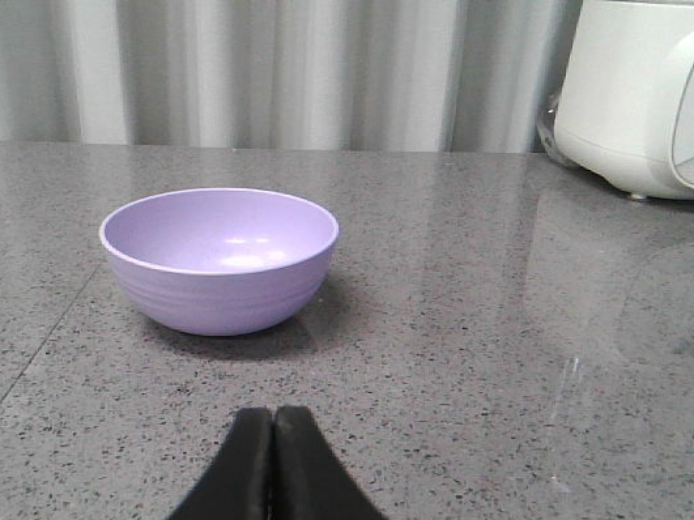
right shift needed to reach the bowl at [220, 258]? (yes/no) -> No
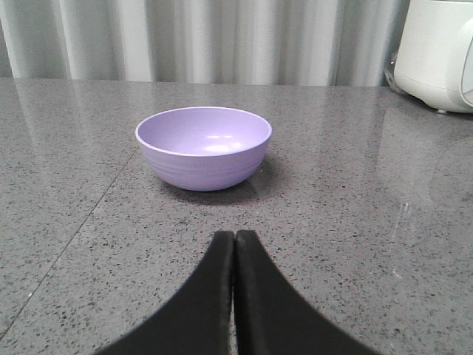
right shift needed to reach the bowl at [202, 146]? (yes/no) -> No
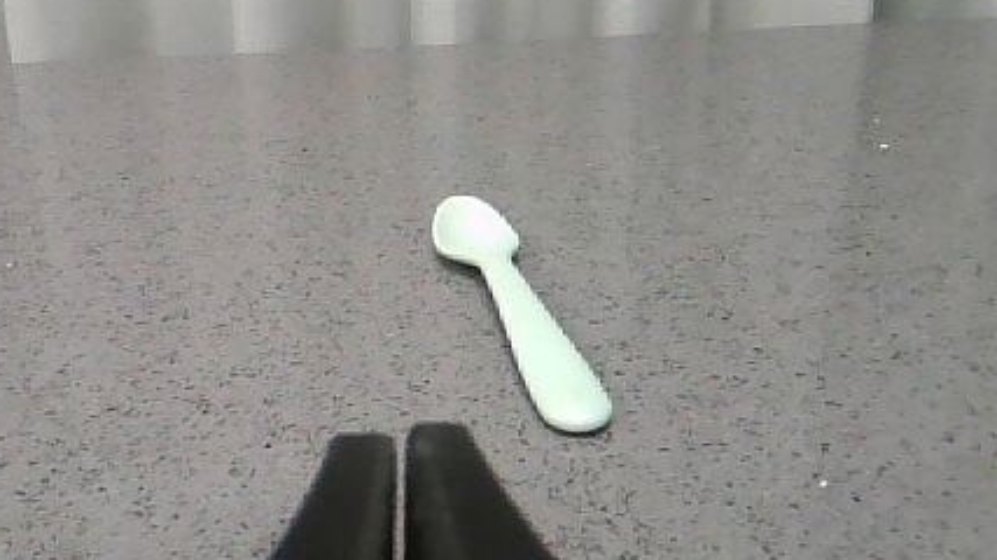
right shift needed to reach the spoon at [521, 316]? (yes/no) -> Yes
